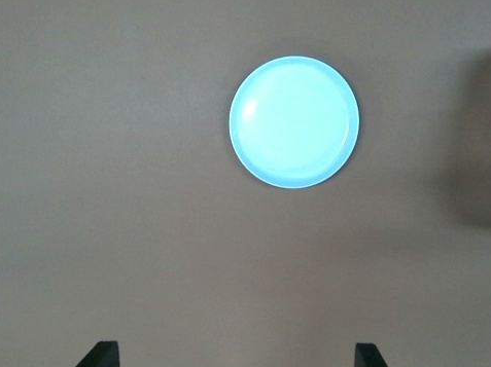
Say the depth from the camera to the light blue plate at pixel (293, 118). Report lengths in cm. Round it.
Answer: Looks like 58 cm.
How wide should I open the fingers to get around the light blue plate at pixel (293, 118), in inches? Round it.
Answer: That'd be about 7 in.
